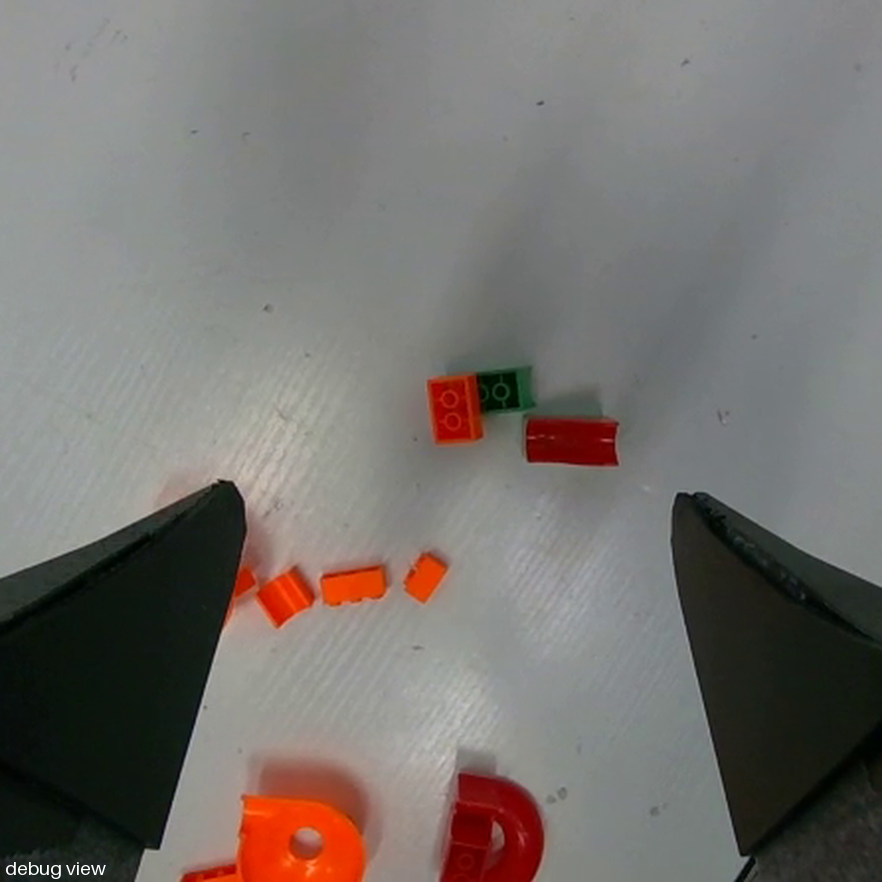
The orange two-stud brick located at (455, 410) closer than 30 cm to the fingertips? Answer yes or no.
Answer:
Yes
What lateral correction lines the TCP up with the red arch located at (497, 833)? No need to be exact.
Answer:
1 cm right
